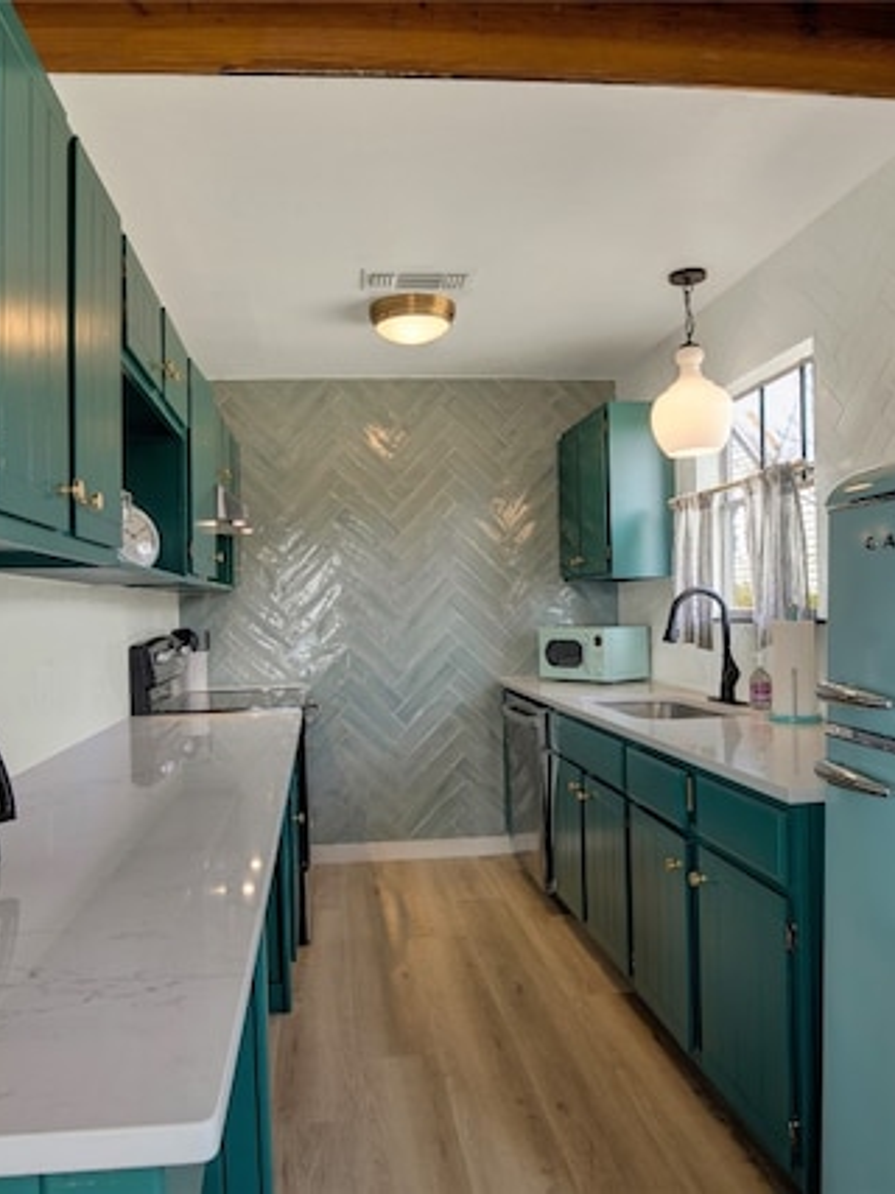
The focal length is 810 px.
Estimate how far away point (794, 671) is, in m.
2.54
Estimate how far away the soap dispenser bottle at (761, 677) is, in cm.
288.7
